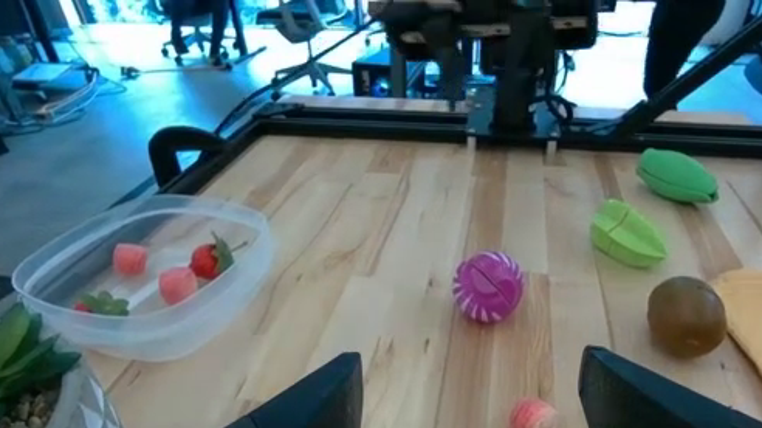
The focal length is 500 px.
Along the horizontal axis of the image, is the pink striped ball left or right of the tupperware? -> Right.
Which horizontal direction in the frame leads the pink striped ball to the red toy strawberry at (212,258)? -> Left.
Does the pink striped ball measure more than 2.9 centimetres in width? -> Yep.
